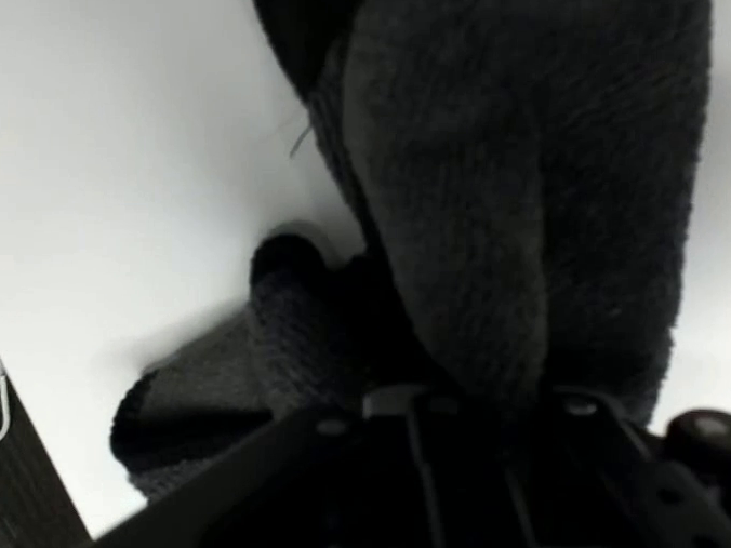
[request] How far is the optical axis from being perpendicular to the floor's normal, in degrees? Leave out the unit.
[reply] 70
